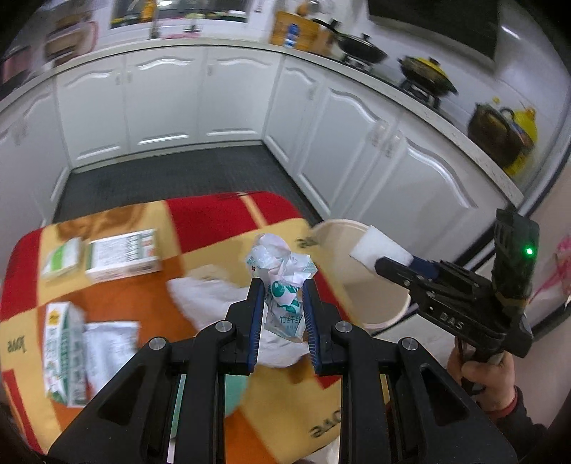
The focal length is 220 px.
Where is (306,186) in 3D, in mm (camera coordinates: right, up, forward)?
(127, 251, 1162)

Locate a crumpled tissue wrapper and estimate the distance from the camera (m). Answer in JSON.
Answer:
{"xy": [280, 278], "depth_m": 0.128}

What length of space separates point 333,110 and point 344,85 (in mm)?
134

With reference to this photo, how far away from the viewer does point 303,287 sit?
0.401ft

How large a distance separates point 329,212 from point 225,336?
101.0 centimetres

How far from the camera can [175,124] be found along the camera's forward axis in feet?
3.631

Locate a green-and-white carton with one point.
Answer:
(66, 353)

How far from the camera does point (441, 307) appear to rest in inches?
4.62

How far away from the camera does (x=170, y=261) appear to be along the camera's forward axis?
10.33 inches

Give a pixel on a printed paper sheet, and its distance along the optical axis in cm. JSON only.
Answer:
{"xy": [111, 346], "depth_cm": 15.4}

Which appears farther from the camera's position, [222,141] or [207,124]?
[222,141]

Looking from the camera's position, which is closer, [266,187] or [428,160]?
[428,160]

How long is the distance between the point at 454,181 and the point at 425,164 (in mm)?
110

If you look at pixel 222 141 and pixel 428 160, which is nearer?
pixel 428 160

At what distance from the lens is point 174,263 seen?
0.262m

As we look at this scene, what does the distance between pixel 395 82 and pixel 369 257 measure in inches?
54.23

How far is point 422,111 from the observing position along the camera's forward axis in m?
0.481

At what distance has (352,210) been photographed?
35.46 inches

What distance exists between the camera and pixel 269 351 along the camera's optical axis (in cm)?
20.5

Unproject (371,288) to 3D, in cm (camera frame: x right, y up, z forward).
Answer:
(24.3, -15.2, 55.6)

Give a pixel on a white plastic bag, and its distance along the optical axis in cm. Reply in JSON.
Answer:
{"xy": [211, 296], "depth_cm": 21.3}
